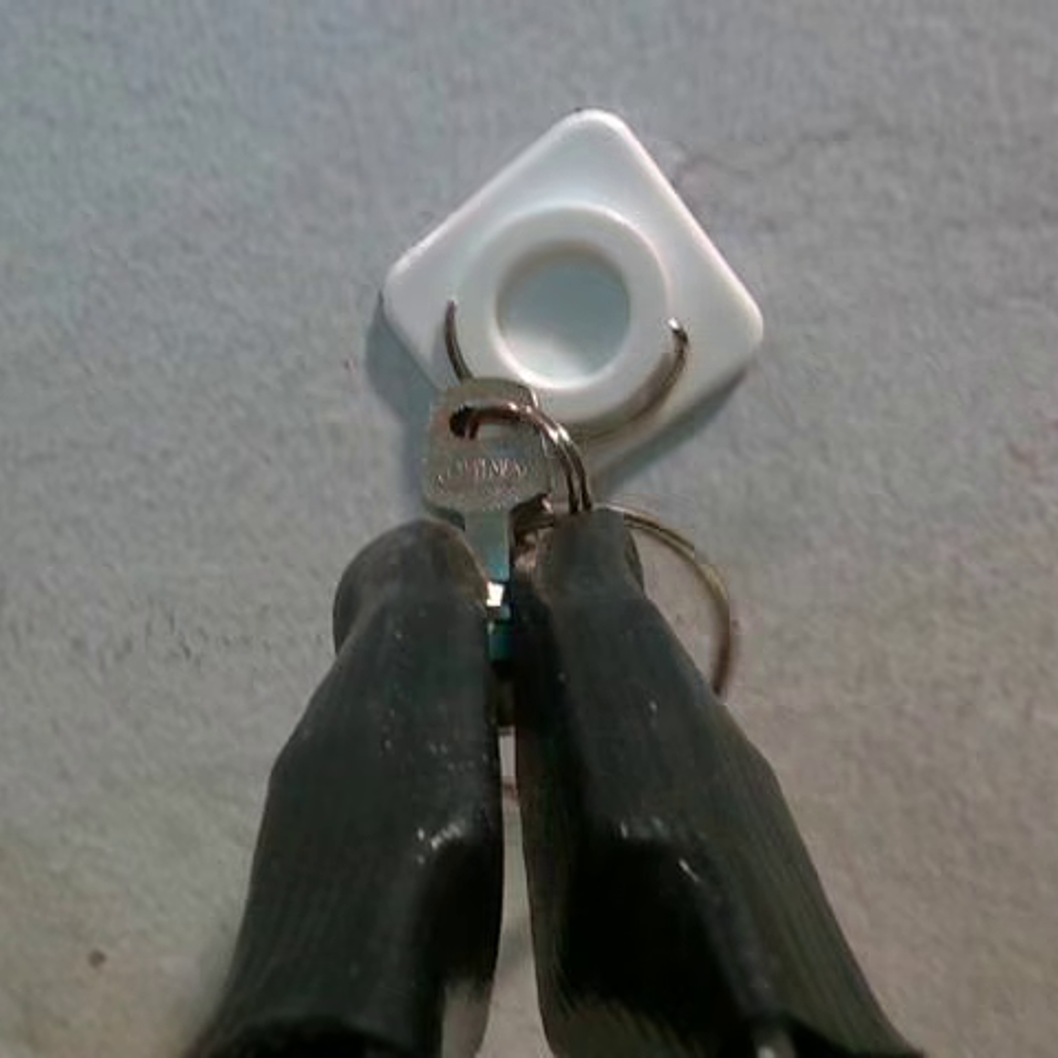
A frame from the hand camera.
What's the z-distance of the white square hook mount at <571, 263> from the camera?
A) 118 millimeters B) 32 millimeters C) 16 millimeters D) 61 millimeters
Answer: A) 118 millimeters
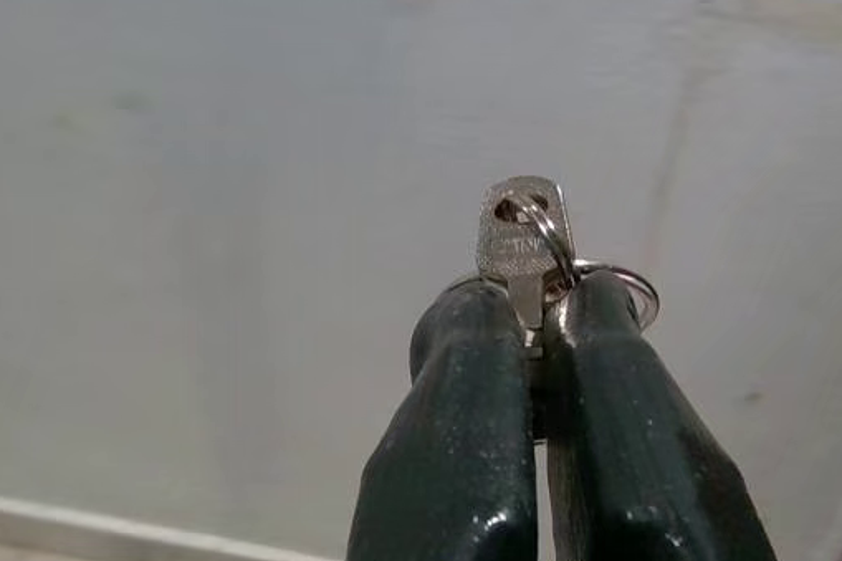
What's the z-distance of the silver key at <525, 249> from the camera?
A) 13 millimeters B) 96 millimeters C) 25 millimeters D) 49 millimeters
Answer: B) 96 millimeters
